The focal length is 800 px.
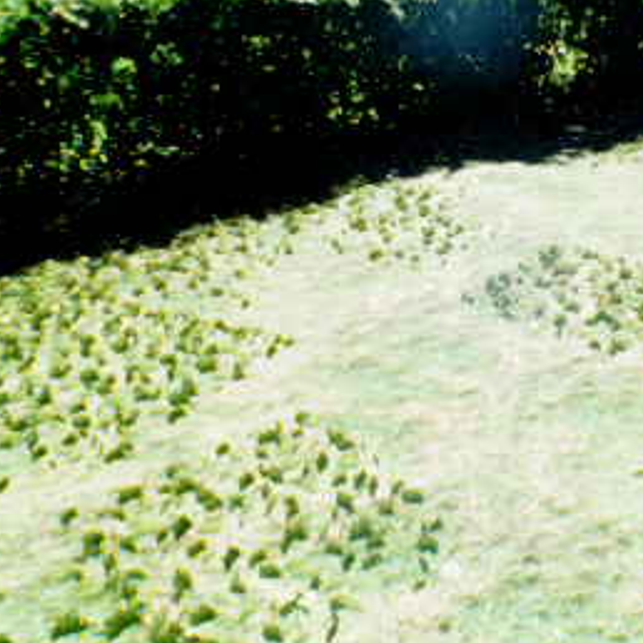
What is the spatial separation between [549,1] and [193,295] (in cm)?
792

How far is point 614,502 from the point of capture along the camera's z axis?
3.68 meters

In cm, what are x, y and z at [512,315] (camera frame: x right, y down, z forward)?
(131, -5, 542)

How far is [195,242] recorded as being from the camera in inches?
302

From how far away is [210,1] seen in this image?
883cm

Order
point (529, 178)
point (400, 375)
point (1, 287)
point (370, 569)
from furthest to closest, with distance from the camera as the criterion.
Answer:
point (529, 178) → point (1, 287) → point (400, 375) → point (370, 569)

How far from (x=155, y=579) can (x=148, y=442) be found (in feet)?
3.52

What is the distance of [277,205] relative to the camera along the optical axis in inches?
332

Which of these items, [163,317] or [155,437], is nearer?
[155,437]

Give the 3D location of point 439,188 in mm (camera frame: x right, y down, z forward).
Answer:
(1277, -1426, 8432)

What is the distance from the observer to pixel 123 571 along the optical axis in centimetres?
390

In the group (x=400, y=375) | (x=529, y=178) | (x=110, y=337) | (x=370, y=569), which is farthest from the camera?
(x=529, y=178)

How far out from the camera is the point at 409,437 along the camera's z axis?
14.5ft

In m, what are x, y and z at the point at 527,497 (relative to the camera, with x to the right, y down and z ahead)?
(0.97, 0.78, 3.83)

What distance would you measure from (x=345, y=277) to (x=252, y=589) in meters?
3.18

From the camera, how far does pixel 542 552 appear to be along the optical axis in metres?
3.51

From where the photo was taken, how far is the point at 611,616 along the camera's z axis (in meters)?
3.16

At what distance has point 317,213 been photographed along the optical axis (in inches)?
319

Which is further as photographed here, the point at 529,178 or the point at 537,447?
the point at 529,178

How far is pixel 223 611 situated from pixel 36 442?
1835 millimetres

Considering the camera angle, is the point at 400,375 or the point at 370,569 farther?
the point at 400,375

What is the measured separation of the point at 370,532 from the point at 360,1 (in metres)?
7.94

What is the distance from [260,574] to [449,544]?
0.78 metres
